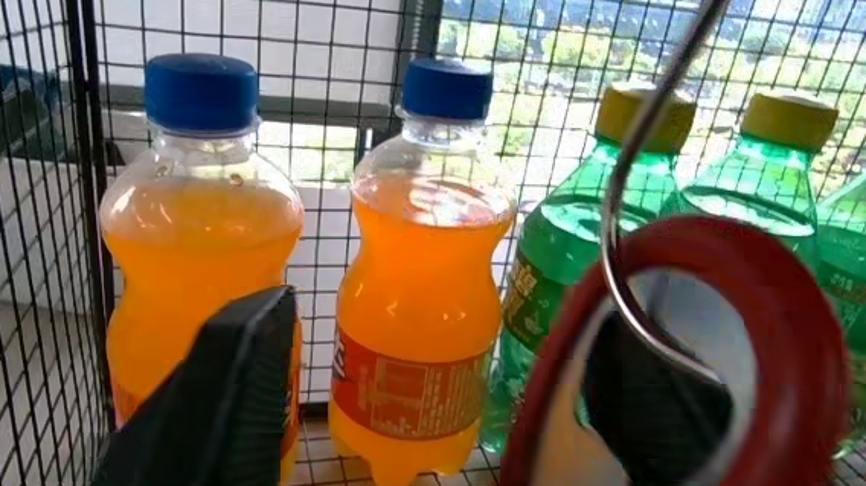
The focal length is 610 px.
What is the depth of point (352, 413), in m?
0.228
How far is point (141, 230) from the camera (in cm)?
16.4
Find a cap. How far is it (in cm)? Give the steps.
Position in the image: (206, 93)
Endpoints: (145, 92), (258, 92)
Span in the image = 258 - 145 = 113 px
True span ≈ 2.9 cm
Depth = focal length · true span / span in the image = 610 · 2.9 / 113 = 15.7 cm
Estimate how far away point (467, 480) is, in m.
0.251
